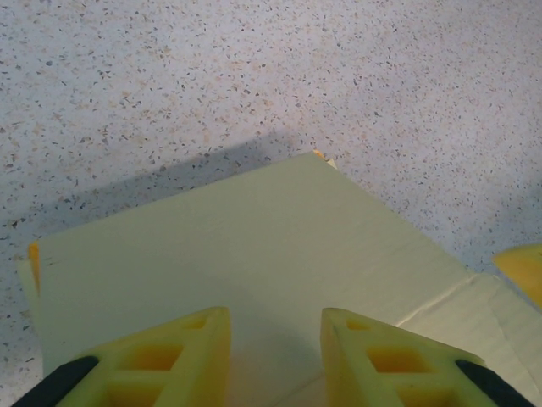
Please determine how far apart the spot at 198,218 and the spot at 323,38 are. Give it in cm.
About 21.1 centimetres
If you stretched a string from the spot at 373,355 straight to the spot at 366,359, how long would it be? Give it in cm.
About 0.8 centimetres
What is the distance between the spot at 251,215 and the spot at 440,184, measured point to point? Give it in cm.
About 20.5 centimetres
